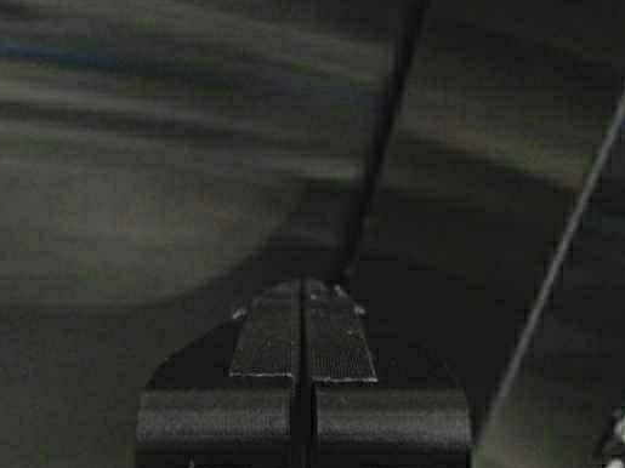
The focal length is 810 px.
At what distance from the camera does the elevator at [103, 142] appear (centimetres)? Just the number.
21.8

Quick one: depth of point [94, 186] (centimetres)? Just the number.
22.2

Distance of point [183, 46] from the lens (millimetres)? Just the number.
220

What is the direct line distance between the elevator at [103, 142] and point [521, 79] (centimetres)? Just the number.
11.2

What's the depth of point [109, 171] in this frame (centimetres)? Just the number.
22.2

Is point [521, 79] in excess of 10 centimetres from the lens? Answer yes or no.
yes

